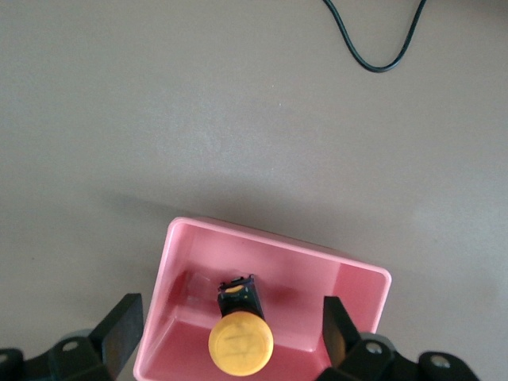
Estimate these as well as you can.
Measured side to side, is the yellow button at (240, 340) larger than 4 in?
No
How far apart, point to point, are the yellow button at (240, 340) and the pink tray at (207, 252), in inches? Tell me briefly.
Roughly 3.6 in.
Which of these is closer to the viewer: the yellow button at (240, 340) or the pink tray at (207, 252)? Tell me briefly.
I'd say the yellow button.
